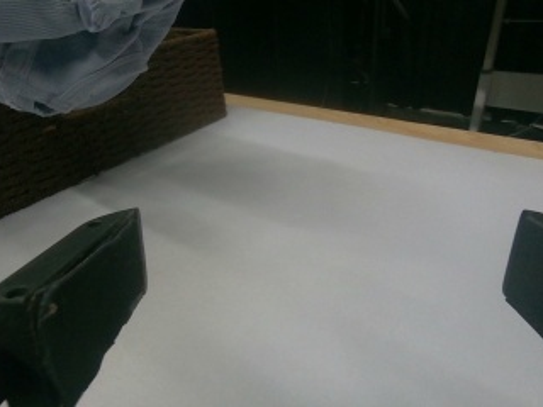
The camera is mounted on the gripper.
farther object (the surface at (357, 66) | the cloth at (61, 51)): surface at (357, 66)
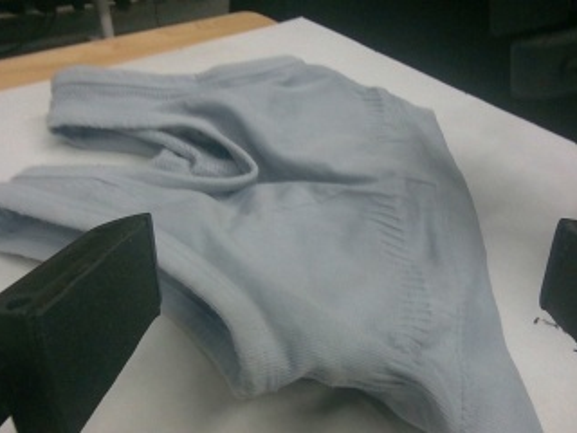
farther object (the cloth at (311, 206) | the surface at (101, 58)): surface at (101, 58)
